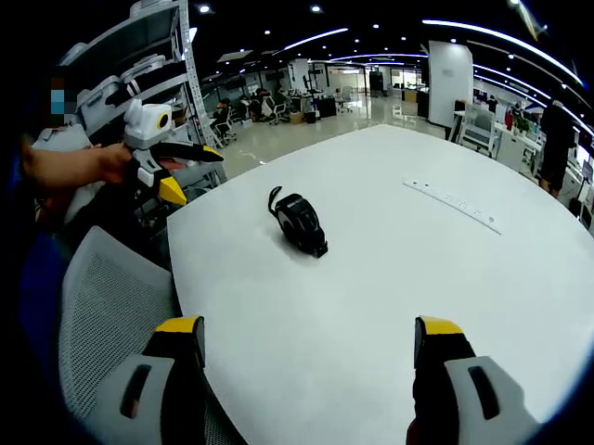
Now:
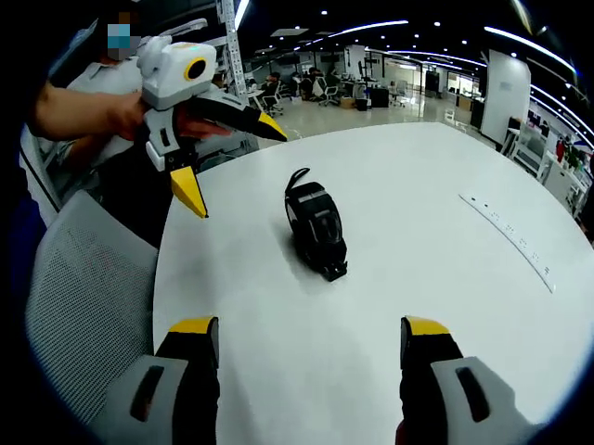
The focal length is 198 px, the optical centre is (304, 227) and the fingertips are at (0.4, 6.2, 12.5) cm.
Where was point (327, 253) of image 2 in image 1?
[312, 238]
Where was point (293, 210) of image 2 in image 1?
[285, 214]
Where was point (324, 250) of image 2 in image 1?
[311, 236]
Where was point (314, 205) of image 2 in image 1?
[298, 207]
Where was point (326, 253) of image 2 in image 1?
[312, 238]
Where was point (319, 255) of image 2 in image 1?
[307, 240]
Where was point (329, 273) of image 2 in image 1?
[317, 252]
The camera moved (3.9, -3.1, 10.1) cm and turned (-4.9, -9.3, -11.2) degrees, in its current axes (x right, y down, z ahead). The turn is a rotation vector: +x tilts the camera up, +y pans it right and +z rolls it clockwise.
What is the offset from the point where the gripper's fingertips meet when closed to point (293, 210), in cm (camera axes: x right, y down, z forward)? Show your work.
Same point in image 1: (285, 214)
Lens distortion: small
Without the rotation = (285, 214) rotated by (4.9, 9.3, 11.2) degrees = (322, 197)
Disparity in x = 322 - 293 = 29 px
Pixels from centre = 322 - 304 = 18 px
Depth = (focal length · move right - pixels from centre · move ahead) / disparity = (198 · 3.9 - 18 · 10.1) / 29 = (772.2 - 181.8) / 29 = 590.4 / 29 = 20.4 cm
Right of the camera = (x - centre x) · depth / focal length = (293 - 304) · 20.4 / 198 = -1.1 cm
Down from the camera = (y - centre y) · depth / focal length = (210 - 227) · 20.4 / 198 = -1.8 cm
Offset = (right, down, depth) - fingertips = (-1.1, -1.8, 20.4) - (0.4, 6.2, 12.5) = (-1.5, -8.0, 7.9) cm
Between the fingers? no
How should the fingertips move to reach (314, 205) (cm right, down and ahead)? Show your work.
Same point in image 1: (298, 207)
Lens distortion: small
Without the rotation = (298, 207) rotated by (4.9, 9.3, 11.2) degrees = (336, 192)
Disparity in x = 336 - 314 = 22 px
Pixels from centre = 336 - 304 = 32 px
Depth = (focal length · move right - pixels from centre · move ahead) / disparity = (198 · 3.9 - 32 · 10.1) / 22 = (772.2 - 323.2) / 22 = 449 / 22 = 20.4 cm
Right of the camera = (x - centre x) · depth / focal length = (314 - 304) · 20.4 / 198 = 1.0 cm
Down from the camera = (y - centre y) · depth / focal length = (205 - 227) · 20.4 / 198 = -2.3 cm
Offset = (right, down, depth) - fingertips = (1.0, -2.3, 20.4) - (0.4, 6.2, 12.5) = (0.6, -8.5, 7.9) cm
Between the fingers? no
